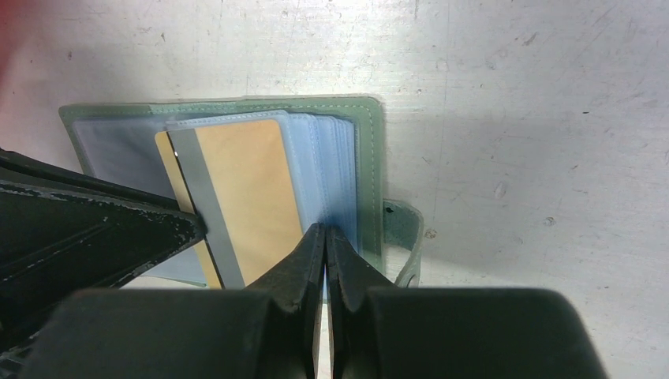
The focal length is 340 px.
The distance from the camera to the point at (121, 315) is 3.1 cm.
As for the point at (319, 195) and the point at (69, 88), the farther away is the point at (69, 88).
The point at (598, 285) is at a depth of 13.1 cm.
